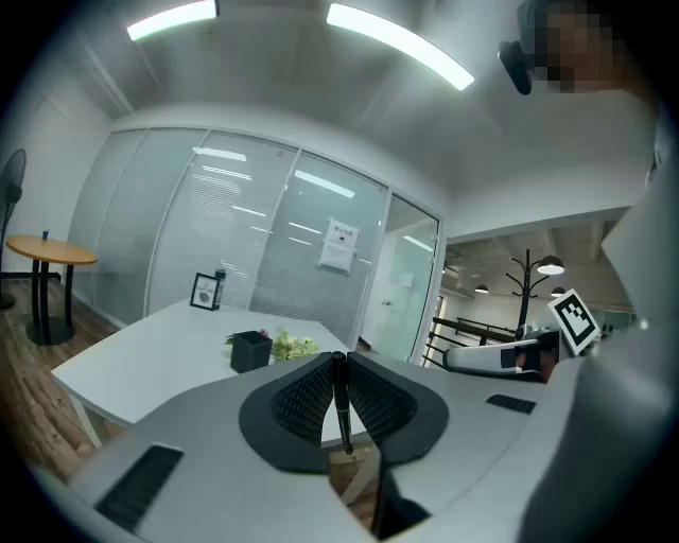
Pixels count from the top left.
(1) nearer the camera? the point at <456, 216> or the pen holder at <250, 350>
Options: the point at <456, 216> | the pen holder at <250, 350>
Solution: the pen holder at <250, 350>
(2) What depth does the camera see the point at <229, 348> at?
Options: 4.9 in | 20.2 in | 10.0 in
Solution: 20.2 in
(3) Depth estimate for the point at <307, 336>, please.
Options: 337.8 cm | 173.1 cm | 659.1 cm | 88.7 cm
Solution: 88.7 cm
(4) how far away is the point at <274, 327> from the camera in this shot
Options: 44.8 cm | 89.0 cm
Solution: 89.0 cm
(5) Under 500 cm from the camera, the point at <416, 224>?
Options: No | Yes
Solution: Yes
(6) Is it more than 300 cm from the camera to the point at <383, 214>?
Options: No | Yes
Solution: No
